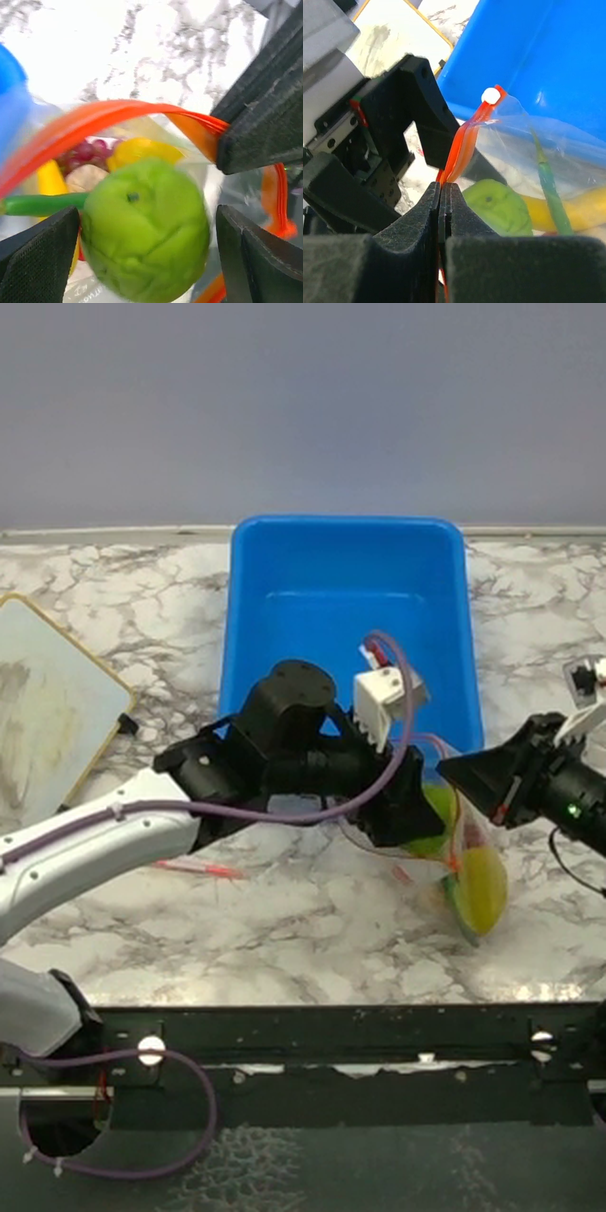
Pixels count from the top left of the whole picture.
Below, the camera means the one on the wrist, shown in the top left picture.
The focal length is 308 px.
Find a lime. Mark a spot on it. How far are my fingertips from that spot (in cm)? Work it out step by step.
Where the fingertips would meet: pixel (147, 211), depth ≈ 14.9 cm
Lime: pixel (146, 230), depth ≈ 12.2 cm
Forward = object depth - fingertip depth = 12.2 - 14.9 = -2.7 cm
Right of the fingertips ≈ 0.1 cm
Down from the fingertips ≈ 0.4 cm
Distance = sqrt(forward^2 + right^2 + down^2) = sqrt((-2.7)^2 + 0.1^2 + 0.4^2) = 2.7 cm
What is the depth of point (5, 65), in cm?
20.5
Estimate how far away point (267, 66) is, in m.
0.080
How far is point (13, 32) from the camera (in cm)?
34.2
